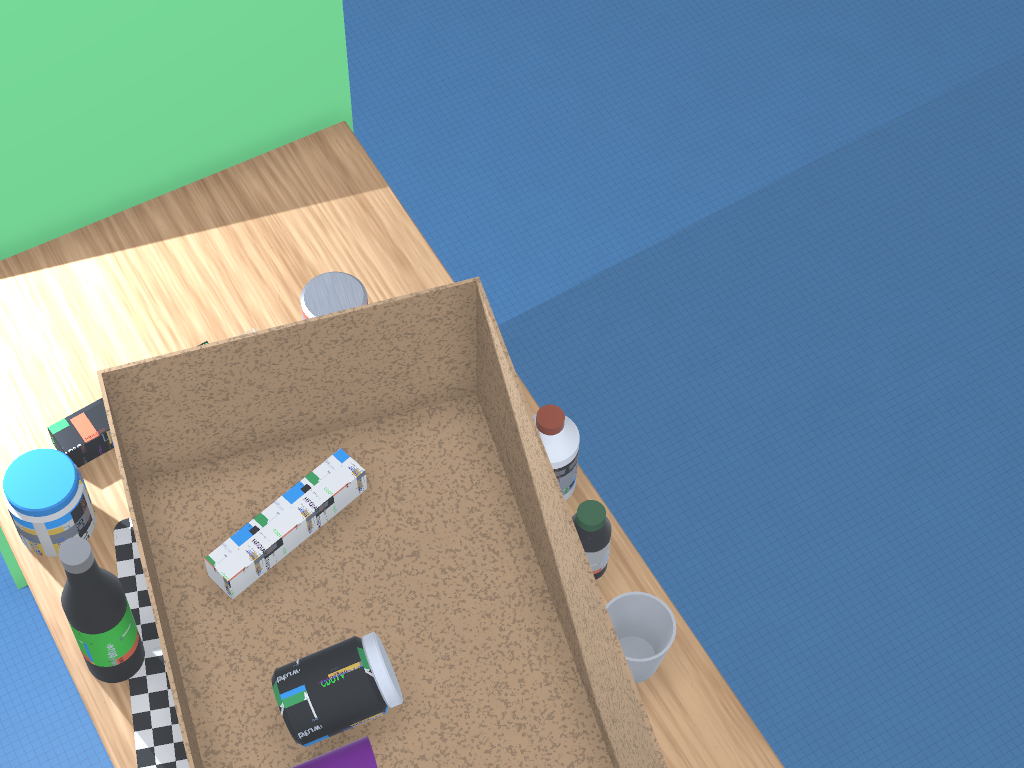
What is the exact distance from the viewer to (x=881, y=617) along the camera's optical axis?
273.7cm

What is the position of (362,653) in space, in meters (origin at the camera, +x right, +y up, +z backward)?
(-0.147, -0.265, -1.795)

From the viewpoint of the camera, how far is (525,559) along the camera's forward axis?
1.961 metres

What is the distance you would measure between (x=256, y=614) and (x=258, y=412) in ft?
0.711

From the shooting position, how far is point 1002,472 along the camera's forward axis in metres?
2.879

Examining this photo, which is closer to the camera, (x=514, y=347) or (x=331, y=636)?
(x=331, y=636)

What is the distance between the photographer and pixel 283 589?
1937 mm

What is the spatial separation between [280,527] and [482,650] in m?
0.250

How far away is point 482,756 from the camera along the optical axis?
6.030ft

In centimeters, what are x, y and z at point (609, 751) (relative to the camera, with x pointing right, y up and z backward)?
(9.8, -36.8, -183.2)

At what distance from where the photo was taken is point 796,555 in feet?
9.161

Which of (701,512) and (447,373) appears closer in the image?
(447,373)

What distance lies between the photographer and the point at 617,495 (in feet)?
9.335

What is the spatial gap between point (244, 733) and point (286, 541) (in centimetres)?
20.9

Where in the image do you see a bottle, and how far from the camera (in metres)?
[594, 534], 1.879 metres

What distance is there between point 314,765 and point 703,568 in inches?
44.13

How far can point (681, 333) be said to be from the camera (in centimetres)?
301.6

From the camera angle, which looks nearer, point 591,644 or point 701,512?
point 591,644
